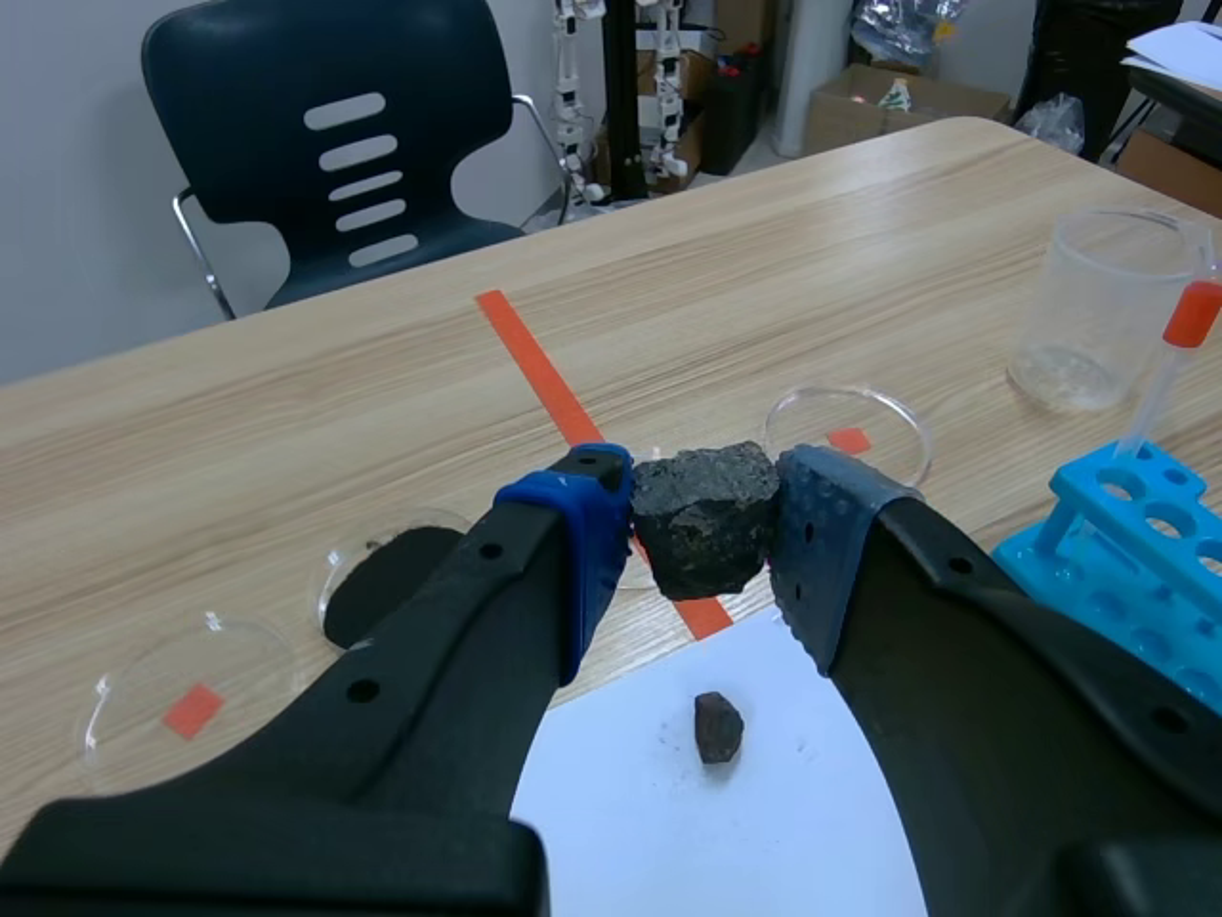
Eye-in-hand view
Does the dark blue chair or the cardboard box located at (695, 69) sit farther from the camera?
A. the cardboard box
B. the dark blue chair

A. the cardboard box

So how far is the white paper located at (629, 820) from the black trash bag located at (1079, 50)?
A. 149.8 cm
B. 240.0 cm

B. 240.0 cm

